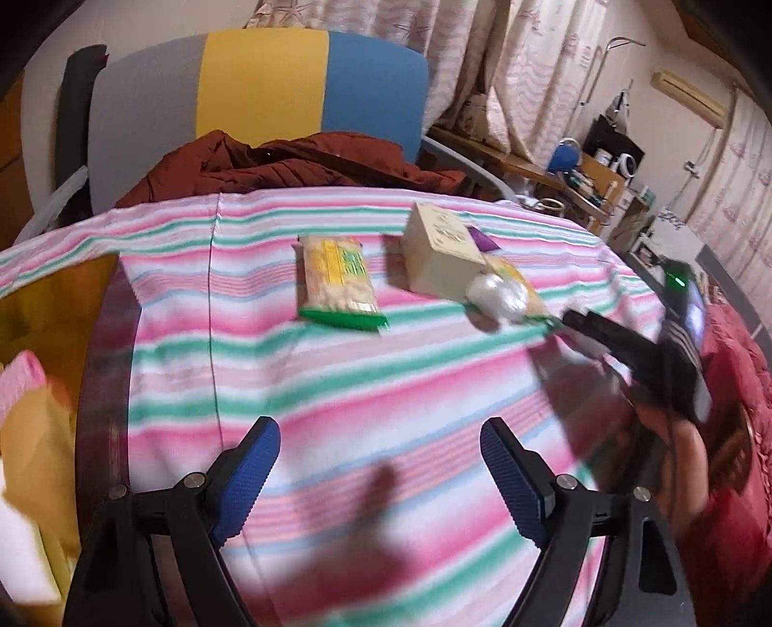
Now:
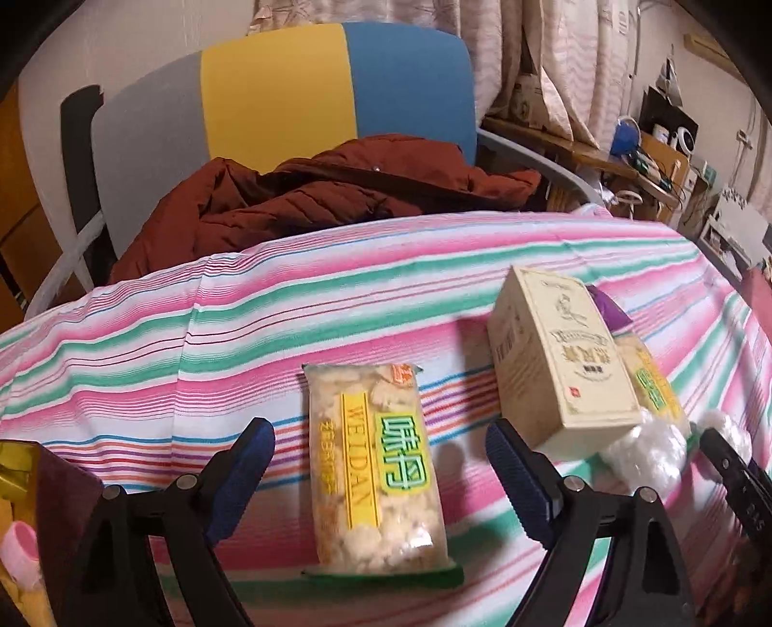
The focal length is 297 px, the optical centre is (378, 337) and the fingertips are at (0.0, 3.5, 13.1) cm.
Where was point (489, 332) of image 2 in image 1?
[401, 241]
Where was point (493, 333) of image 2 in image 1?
[402, 240]
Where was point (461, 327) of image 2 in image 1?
[384, 238]
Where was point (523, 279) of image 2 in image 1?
[420, 207]
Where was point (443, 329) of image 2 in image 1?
[375, 237]
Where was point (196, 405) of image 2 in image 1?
[224, 259]
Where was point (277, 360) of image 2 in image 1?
[278, 240]
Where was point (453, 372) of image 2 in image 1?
[379, 253]
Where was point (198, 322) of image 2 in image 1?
[220, 223]
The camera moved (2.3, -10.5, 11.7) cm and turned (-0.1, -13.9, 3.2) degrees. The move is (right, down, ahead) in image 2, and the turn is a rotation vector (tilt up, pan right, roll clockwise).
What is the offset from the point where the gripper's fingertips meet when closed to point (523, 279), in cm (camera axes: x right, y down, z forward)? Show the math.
Same point in image 1: (420, 207)
Lens distortion: too large to triangulate
Estimated depth ≈ 13.9 cm
Right of the camera ≈ 7.5 cm
Down from the camera ≈ -3.0 cm
From the fingertips = (right, down, depth) − fingertips = (7.5, -3.0, 13.9) − (0.0, 3.5, 13.1) = (7.5, -6.5, 0.8) cm
Between the fingers? no
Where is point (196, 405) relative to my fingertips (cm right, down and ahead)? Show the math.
Same point in image 1: (224, 259)
Lens distortion: too large to triangulate
Estimated depth ≈ 14.4 cm
Right of the camera ≈ -10.5 cm
Down from the camera ≈ 3.9 cm
From the fingertips = (right, down, depth) − fingertips = (-10.5, 3.9, 14.4) − (0.0, 3.5, 13.1) = (-10.5, 0.4, 1.3) cm
Between the fingers? no
